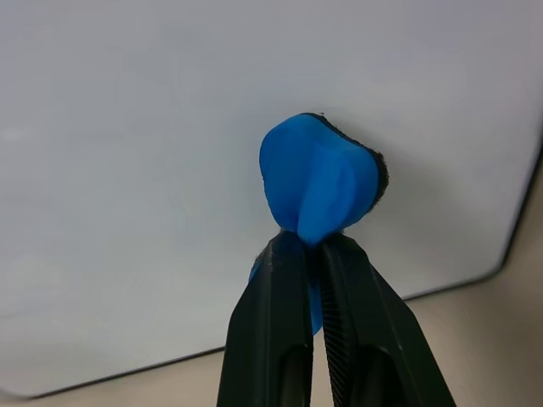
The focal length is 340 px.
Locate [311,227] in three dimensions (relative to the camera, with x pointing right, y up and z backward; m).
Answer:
(0.010, -0.006, -0.085)

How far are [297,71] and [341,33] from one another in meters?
0.014

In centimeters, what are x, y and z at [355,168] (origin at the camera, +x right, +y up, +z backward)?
(1.9, 0.8, -7.7)

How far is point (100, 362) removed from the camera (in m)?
0.174

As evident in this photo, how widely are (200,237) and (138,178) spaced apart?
0.030 metres

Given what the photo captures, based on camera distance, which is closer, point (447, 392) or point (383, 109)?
point (447, 392)

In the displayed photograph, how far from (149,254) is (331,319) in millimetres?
77

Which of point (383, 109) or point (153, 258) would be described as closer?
point (383, 109)

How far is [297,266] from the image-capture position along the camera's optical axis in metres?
0.074

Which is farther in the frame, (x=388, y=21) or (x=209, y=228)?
(x=209, y=228)

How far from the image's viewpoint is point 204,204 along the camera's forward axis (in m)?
0.113

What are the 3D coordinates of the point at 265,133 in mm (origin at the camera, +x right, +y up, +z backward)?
(-2, 21, -100)

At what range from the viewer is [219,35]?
82mm

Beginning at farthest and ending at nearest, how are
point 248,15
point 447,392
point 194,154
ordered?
point 194,154, point 248,15, point 447,392

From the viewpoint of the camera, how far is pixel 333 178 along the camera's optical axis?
0.260 feet

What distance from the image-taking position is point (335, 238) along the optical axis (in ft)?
0.272

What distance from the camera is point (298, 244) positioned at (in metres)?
0.080

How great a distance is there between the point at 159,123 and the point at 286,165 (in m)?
0.038

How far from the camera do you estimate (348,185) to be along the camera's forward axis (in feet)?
0.256

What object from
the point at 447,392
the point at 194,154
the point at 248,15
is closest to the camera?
the point at 447,392

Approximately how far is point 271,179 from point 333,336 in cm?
4.1

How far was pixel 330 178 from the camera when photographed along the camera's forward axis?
8.0 centimetres

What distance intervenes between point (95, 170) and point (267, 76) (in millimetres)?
58
